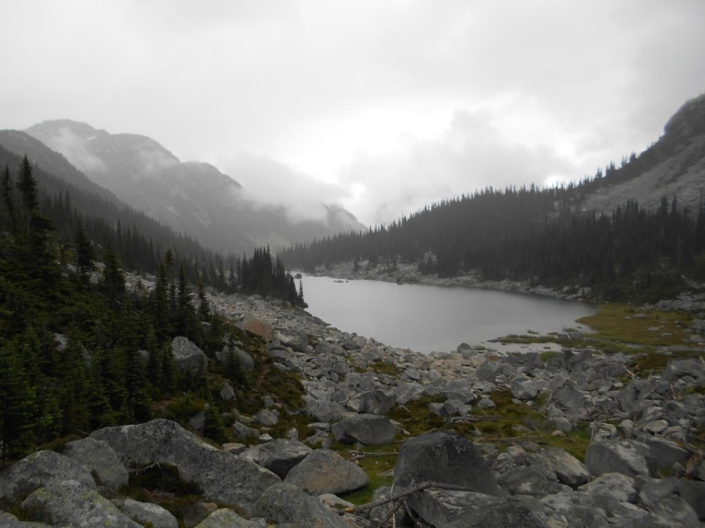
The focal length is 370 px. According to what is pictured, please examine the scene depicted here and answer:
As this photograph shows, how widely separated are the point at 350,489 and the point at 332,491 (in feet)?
2.26

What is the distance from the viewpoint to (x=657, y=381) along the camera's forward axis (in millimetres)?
25922

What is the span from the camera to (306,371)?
27984 mm

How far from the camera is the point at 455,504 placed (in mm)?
8117

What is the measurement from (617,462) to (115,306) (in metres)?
27.8

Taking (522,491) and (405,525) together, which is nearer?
(405,525)

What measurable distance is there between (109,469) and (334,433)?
11.4 meters

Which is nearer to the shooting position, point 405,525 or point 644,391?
point 405,525

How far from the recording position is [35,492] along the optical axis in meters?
5.46

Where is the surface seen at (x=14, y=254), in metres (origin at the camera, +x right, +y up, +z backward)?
(-21.11, 0.58, -23.31)

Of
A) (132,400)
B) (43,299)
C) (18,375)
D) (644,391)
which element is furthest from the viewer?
(644,391)

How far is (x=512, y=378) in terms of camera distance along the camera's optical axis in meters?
33.6

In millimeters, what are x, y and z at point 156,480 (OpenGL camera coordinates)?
(-4386, -4864, -8352)

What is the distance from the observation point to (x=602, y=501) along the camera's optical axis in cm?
966

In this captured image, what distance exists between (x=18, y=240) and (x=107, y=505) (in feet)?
91.4

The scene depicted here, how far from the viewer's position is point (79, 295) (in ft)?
74.6

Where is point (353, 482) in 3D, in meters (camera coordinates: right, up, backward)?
(0.03, -6.84, -11.66)

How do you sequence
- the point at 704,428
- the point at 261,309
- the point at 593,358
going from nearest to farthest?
the point at 704,428
the point at 593,358
the point at 261,309

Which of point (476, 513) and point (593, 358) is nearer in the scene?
point (476, 513)

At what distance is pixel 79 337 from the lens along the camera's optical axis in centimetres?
1695

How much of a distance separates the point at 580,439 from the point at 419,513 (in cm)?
1523

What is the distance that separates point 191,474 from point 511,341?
6021 cm

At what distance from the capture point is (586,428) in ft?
68.1
